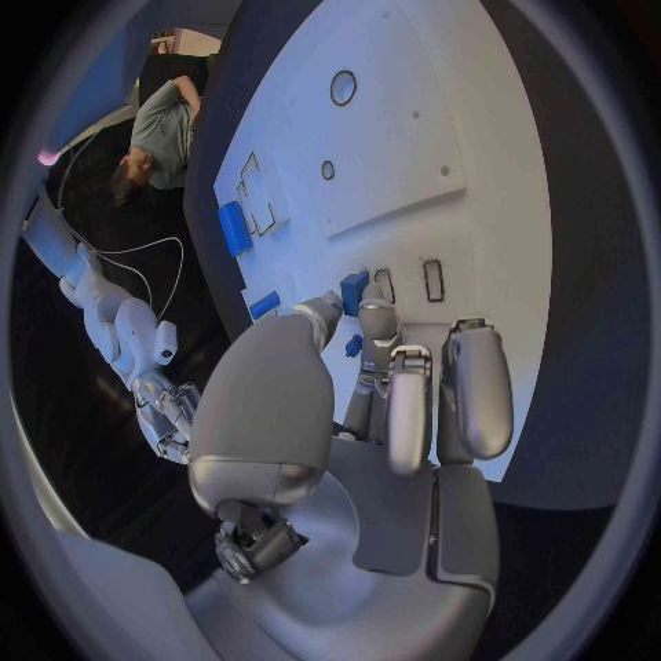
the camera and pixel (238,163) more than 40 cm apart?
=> no
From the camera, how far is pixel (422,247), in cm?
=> 10.8
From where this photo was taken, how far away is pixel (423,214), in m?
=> 0.103
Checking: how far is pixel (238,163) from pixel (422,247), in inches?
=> 9.1
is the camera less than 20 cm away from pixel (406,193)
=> yes
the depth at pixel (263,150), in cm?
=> 14.7
